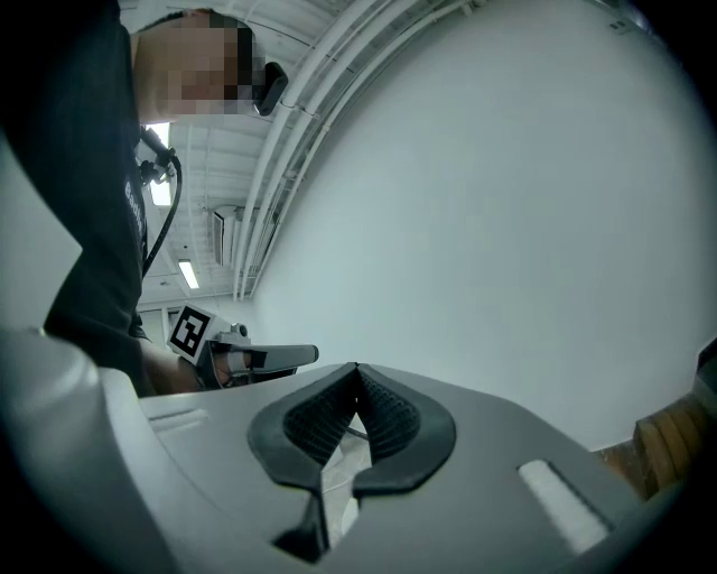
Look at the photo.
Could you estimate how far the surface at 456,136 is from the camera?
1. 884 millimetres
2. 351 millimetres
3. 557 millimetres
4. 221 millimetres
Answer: 3
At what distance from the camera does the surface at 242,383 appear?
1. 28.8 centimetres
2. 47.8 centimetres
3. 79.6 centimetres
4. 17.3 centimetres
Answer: 4
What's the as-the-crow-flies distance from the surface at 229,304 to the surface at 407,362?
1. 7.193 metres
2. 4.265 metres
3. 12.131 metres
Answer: 2
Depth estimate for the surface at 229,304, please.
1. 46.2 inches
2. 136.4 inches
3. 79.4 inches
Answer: 2
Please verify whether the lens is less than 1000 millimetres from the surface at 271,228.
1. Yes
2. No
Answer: 2
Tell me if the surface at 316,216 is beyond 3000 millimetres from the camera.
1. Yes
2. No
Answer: 2
